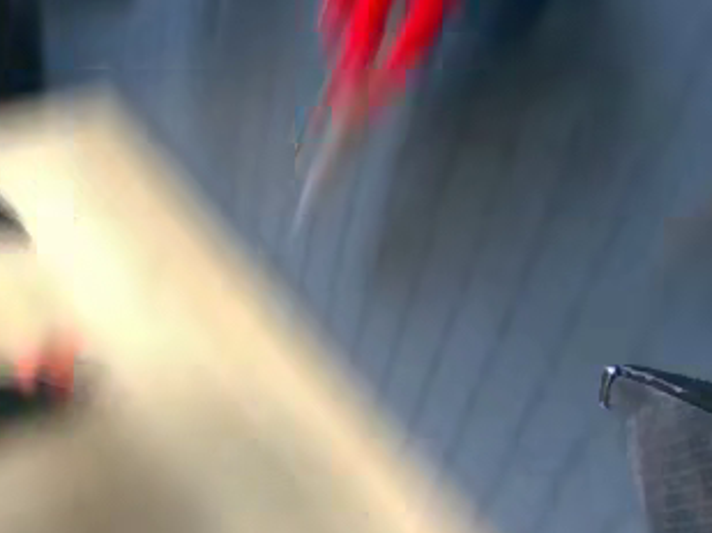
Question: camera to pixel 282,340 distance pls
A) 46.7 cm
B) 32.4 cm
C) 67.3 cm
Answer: A) 46.7 cm

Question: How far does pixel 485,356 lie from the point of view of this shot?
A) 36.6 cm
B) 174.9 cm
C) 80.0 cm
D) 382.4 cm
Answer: A) 36.6 cm

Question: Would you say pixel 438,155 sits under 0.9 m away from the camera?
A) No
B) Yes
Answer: B) Yes

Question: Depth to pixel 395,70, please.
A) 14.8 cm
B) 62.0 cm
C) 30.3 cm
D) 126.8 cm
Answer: C) 30.3 cm

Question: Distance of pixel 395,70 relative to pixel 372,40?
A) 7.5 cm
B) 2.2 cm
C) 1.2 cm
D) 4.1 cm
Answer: C) 1.2 cm

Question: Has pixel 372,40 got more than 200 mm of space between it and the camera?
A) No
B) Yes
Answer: B) Yes

